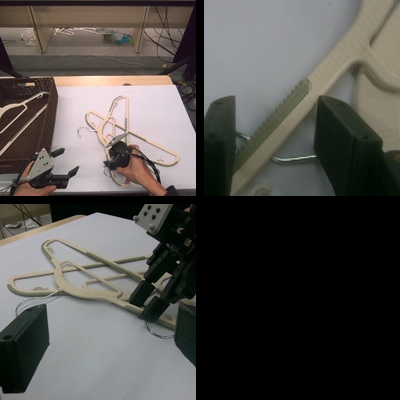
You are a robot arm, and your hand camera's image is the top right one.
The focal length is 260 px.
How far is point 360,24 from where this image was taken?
12.5 cm

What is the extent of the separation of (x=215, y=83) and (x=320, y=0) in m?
0.066

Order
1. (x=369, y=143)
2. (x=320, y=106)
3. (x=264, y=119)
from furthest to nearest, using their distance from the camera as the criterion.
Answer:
1. (x=264, y=119)
2. (x=320, y=106)
3. (x=369, y=143)

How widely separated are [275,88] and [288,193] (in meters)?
0.046

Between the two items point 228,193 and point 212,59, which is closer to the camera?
point 228,193

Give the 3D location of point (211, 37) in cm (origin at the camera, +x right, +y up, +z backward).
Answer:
(-4.5, 3.1, -12.3)

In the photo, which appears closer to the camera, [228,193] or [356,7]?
[228,193]

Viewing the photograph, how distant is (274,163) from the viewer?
0.362 feet

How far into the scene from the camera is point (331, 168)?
0.269ft

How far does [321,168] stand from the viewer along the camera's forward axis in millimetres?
111

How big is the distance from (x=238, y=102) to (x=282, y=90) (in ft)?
0.068

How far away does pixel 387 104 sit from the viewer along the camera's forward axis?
118 mm

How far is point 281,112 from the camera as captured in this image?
0.375 ft

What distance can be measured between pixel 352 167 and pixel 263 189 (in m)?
0.050

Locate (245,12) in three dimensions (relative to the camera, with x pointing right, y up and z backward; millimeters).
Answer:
(-28, 43, -127)

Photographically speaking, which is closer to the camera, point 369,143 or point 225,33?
point 369,143

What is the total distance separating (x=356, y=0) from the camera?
131mm

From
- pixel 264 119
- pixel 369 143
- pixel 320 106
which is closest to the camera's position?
pixel 369 143

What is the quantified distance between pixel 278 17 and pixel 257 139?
6.1 centimetres

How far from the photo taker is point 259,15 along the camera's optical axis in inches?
4.99

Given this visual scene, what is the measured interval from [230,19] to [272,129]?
6.0cm

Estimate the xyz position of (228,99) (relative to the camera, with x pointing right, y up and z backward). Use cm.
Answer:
(-2.9, -0.1, -9.8)

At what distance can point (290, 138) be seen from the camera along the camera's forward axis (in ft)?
0.372
